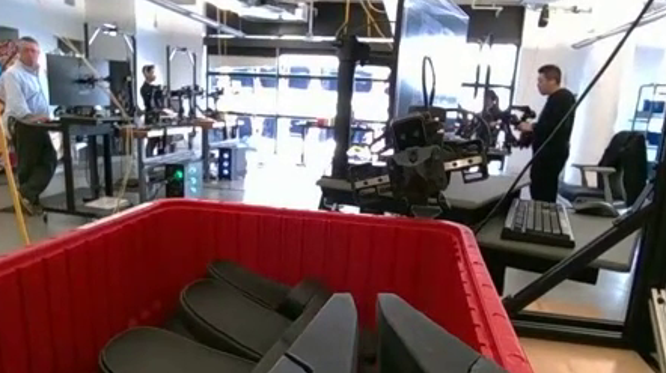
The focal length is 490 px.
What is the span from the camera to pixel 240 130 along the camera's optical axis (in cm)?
593.4

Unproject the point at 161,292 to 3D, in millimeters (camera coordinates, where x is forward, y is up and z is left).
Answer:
(694, -155, 250)

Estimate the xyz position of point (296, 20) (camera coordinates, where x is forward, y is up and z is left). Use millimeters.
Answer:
(6156, 2036, 462)

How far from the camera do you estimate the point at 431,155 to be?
648 millimetres

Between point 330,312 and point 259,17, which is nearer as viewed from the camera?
point 330,312

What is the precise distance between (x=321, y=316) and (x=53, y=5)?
7160 mm

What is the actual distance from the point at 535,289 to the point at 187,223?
58.1 cm

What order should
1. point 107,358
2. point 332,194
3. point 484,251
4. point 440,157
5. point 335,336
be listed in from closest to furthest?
point 335,336
point 107,358
point 440,157
point 484,251
point 332,194

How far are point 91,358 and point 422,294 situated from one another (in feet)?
1.384

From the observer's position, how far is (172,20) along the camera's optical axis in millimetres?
6211

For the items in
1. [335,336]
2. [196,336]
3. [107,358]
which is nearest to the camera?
[335,336]

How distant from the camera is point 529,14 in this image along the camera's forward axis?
5874 mm

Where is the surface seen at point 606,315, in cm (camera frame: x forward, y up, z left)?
(87.9, -23.5, -49.6)

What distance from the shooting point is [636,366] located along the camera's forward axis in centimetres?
74.6

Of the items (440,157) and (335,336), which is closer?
(335,336)

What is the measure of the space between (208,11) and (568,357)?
630.5cm

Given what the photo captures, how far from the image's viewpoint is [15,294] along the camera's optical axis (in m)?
0.419

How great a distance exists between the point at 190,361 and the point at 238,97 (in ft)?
19.065

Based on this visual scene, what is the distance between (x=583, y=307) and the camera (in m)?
0.927

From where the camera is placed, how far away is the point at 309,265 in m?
0.696

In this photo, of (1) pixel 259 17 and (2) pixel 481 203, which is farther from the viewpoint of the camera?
(1) pixel 259 17

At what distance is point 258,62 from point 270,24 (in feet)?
1.813

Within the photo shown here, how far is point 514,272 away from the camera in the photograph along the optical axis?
3.905ft
